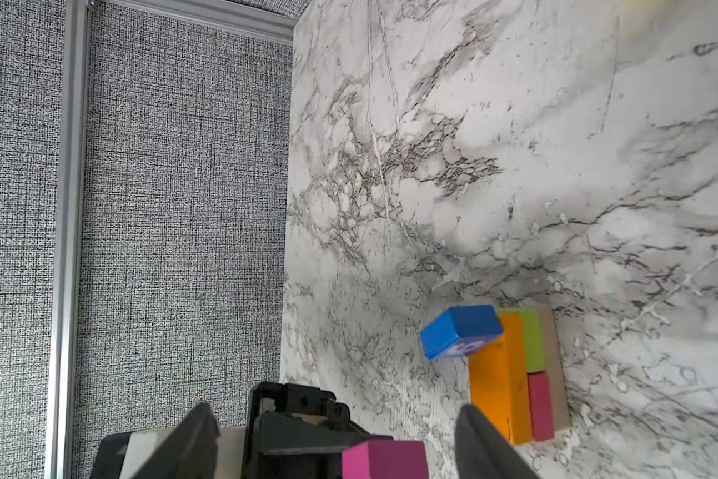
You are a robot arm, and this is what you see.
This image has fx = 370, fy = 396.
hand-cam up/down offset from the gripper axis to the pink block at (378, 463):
Down by 8 cm
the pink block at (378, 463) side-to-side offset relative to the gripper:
Right by 2 cm
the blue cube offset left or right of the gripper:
Right by 7 cm
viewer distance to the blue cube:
18 cm
